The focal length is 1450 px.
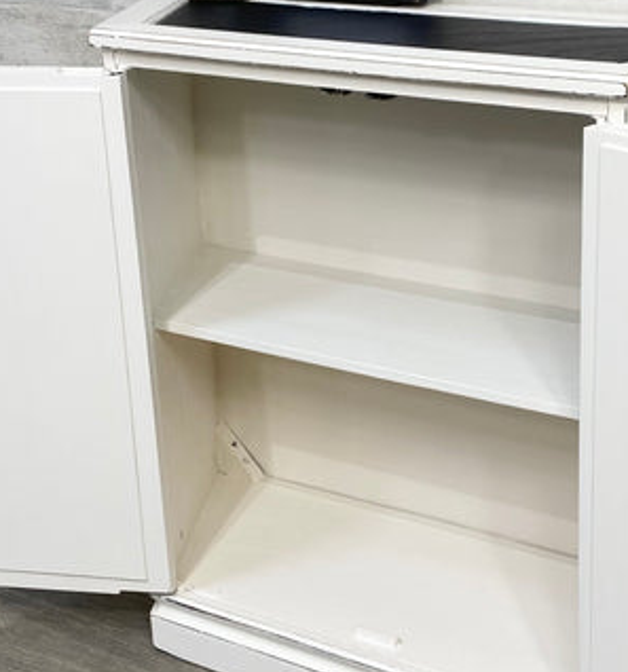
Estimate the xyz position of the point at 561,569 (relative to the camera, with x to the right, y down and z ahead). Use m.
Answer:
(0.34, 0.33, 2.01)

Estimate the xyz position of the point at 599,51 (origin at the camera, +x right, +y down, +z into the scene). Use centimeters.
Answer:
(30, -30, 152)

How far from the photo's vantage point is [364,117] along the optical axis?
2.00 meters

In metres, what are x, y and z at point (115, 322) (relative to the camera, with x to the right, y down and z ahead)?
(-0.26, -0.02, 1.90)

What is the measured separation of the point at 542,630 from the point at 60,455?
2.25 ft

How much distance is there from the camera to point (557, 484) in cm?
201

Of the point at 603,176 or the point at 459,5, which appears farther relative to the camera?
the point at 459,5

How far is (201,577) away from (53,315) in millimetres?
435

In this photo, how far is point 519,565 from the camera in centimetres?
203

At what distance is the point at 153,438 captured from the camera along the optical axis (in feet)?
6.39

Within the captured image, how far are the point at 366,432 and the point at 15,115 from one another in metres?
0.71

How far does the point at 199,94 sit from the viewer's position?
213 cm

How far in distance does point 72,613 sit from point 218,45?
36.1 inches

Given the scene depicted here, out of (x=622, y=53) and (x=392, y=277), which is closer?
(x=622, y=53)

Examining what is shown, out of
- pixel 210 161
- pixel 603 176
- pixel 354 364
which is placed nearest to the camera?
pixel 603 176

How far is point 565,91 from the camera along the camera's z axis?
1441 mm

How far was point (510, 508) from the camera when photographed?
2.07 meters

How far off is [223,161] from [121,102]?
0.36 meters

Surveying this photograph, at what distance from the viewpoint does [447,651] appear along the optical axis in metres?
1.86

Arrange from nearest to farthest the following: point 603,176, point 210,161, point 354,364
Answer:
point 603,176, point 354,364, point 210,161

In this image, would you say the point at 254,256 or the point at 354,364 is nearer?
the point at 354,364

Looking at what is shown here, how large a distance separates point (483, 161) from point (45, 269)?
0.58 meters

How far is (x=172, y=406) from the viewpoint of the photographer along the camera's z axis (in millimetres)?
2046
